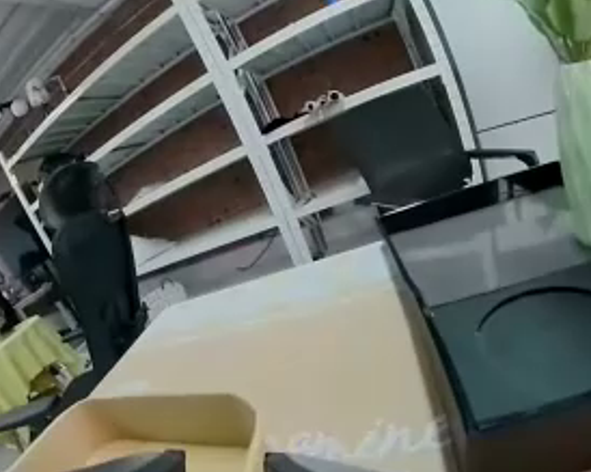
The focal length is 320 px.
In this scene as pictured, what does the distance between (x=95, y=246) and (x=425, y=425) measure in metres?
0.88

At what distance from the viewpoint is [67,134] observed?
2295mm

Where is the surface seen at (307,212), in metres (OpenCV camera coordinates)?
(0.064, -0.128, 1.780)

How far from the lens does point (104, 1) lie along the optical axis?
1981mm

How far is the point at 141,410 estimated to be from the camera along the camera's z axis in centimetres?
16.8

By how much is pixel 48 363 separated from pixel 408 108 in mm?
2011

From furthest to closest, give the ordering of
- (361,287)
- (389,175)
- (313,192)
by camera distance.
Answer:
(313,192)
(389,175)
(361,287)

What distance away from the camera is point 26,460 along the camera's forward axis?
0.431ft

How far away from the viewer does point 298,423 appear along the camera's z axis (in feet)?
0.57

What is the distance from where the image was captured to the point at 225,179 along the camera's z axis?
2.44 metres

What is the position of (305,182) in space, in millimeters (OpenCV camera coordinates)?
(69, -367, 2263)

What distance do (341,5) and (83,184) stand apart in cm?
136.0

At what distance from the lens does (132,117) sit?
2394 millimetres

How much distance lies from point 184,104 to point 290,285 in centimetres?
181.4

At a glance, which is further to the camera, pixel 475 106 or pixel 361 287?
pixel 475 106

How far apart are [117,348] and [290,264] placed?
1748mm

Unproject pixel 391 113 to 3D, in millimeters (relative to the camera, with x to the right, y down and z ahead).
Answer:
(390, -494, 1320)

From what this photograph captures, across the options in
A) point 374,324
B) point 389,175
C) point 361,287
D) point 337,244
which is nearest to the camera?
point 374,324

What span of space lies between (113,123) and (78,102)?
570 mm

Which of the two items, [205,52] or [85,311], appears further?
[205,52]

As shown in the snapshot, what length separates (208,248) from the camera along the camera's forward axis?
203.3cm

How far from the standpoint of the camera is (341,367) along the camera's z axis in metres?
0.21

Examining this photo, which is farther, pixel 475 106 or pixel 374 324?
pixel 475 106
